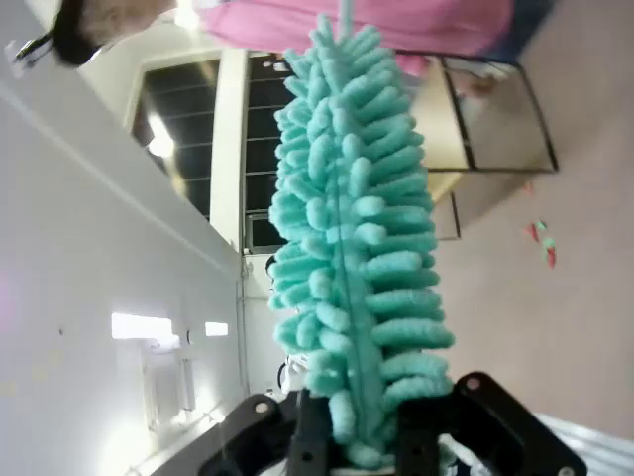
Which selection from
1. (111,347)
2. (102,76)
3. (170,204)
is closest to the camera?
(111,347)

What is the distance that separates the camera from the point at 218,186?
226.47 inches

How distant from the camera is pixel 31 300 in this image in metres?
1.510

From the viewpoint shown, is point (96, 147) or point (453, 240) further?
point (96, 147)

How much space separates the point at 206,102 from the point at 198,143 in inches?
30.55

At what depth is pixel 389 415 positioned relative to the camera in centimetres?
9.3

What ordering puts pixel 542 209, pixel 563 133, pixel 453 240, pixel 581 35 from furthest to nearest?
pixel 453 240
pixel 542 209
pixel 563 133
pixel 581 35

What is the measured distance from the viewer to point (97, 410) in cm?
192.6

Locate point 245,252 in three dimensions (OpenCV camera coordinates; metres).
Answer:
(-1.102, 0.062, 6.073)

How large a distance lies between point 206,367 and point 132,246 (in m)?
1.935

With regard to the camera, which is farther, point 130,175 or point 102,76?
point 102,76

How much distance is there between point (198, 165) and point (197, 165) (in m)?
0.018

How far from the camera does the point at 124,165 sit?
2.734m

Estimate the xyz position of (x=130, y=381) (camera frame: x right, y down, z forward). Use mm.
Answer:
(-1392, 1026, 2432)

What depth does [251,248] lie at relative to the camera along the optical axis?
239.16 inches

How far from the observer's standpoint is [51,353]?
1.600 m

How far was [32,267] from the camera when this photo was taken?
155.6 centimetres

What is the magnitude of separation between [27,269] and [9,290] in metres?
0.189

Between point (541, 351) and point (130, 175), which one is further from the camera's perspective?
point (130, 175)

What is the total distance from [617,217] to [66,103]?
106.15 inches

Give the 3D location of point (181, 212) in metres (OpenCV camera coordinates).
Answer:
(-1.426, -0.401, 3.837)

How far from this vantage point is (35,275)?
1571mm

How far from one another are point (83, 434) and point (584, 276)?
2457mm
